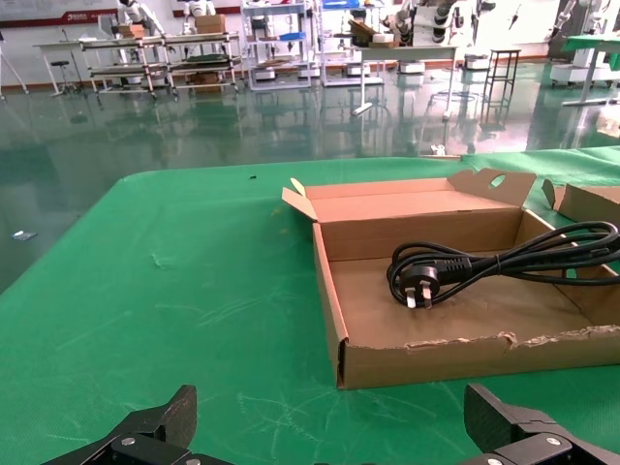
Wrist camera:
Q1. Looking at this photo, what's the depth of pixel (46,97)?
A1. I'd say 4.98 m.

Q2. Let me know the depth of pixel (218,198).
A2. 0.62 m from the camera.

Q3. Find the depth of pixel (84,43).
A3. Approximately 4.37 m.

Q4. Relative to the camera, is pixel (507,90) farther off than pixel (238,213)?
A4. Yes

Q5. Nearer to camera: pixel (293,394), or pixel (46,32)?
A5. pixel (293,394)

Q6. How far is pixel (218,198) to pixel (238,213)?
A6. Estimated: 0.07 m.

Q7. Please estimate how far pixel (46,32) lies from pixel (293,394).
A7. Estimated: 6.06 m.

